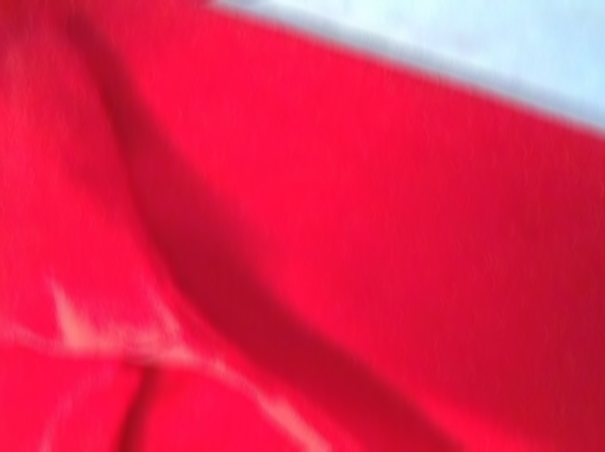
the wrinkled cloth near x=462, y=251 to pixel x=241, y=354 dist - 0.06 metres
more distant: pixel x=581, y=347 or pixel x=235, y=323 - pixel x=235, y=323
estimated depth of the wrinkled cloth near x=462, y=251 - 0.15 metres
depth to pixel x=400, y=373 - 0.15 metres
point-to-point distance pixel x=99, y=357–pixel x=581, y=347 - 0.12 metres
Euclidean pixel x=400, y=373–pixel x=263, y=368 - 0.03 metres
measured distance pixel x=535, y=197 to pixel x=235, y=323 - 0.07 metres
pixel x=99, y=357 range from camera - 0.18 metres
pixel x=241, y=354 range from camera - 0.16 metres
